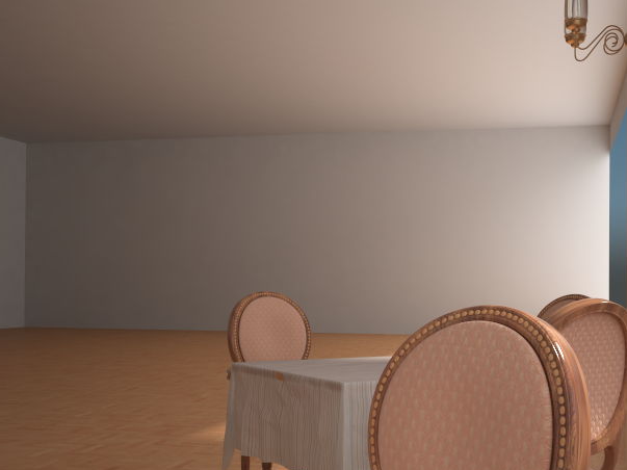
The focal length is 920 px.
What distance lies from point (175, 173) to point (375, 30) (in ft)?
30.1

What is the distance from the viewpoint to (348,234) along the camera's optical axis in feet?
60.4

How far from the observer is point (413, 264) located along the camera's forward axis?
59.2 ft

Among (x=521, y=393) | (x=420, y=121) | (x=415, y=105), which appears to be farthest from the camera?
(x=420, y=121)

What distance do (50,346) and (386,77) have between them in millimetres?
6425

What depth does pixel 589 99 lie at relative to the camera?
14.9 meters

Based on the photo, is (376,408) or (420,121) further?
(420,121)

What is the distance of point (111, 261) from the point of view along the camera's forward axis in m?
19.7

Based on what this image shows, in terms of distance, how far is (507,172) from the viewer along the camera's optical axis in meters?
17.7

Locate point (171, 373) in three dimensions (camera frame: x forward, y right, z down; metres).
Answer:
(9.84, -1.52, 1.48)

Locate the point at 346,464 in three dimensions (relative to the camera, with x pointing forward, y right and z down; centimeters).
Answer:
(262, 10, 66)

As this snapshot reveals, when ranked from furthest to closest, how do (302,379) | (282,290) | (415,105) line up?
(282,290)
(415,105)
(302,379)

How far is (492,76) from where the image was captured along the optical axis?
44.0ft

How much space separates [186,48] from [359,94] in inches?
141

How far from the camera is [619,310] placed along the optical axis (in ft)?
7.78

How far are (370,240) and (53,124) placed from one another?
6.51 meters

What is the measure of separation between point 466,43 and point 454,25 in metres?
0.81

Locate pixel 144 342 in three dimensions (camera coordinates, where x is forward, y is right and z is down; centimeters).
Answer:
(1505, -276, 176)

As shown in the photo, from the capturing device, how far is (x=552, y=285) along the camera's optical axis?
17.3 m

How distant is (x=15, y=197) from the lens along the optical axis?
19976 mm

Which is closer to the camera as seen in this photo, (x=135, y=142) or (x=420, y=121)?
(x=420, y=121)

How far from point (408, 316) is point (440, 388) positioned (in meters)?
16.8
